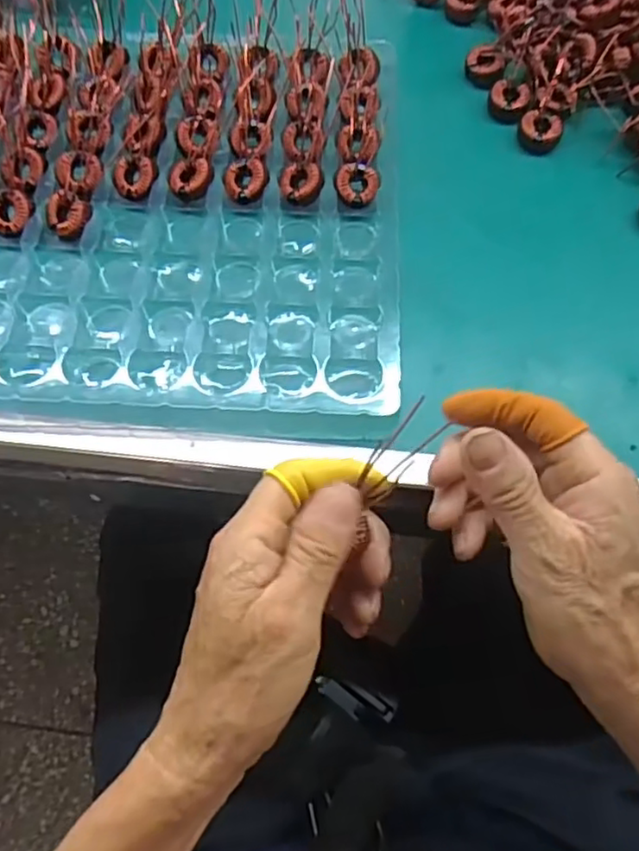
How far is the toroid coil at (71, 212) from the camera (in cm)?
38.5
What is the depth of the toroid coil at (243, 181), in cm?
39.8
